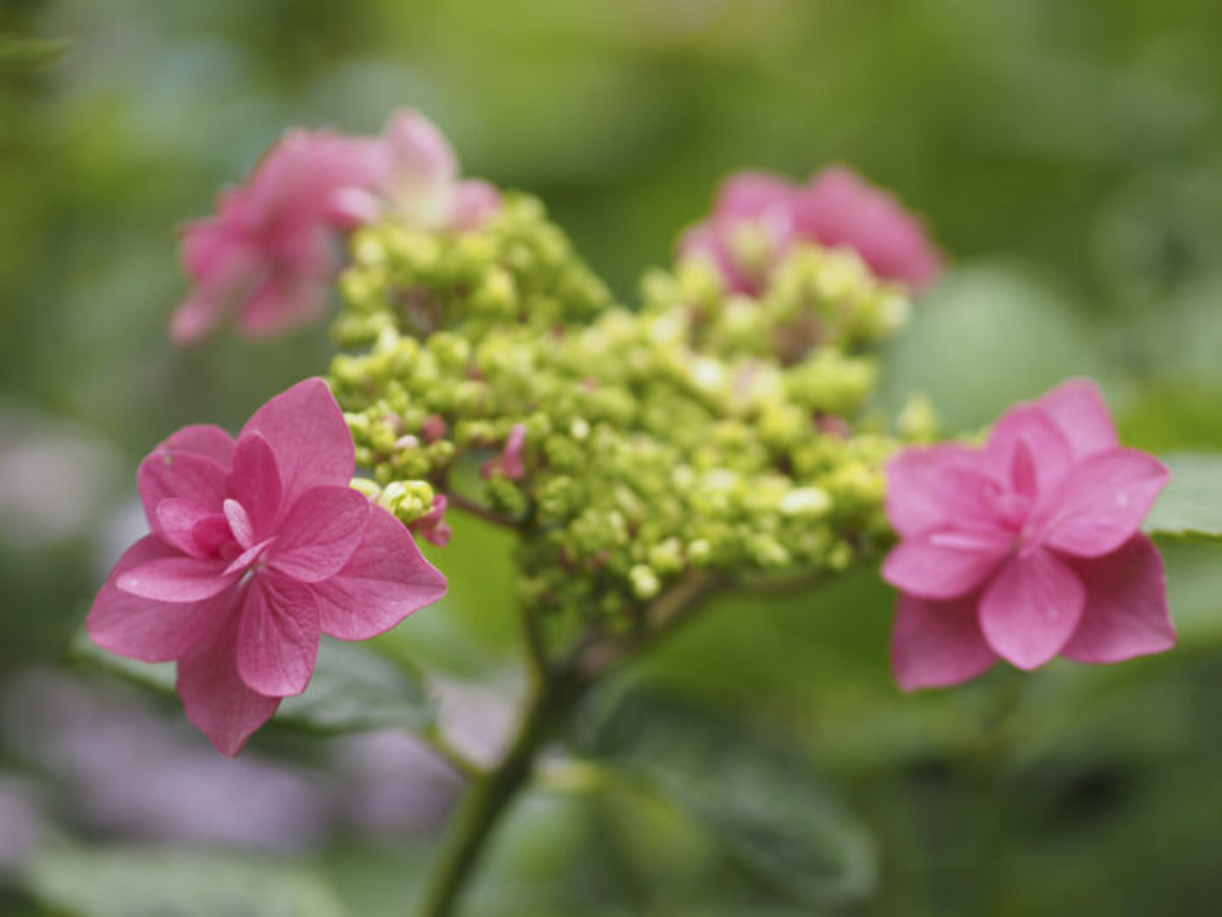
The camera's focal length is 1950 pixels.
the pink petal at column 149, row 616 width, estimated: 1.3 cm
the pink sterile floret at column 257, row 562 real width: 3.3 cm
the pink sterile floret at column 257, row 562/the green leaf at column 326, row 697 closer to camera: the pink sterile floret
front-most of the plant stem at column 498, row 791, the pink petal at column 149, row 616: the pink petal
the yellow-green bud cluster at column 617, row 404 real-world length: 6.8 cm
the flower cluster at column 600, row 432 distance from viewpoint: 23.1 cm
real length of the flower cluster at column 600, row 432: 11.7 cm
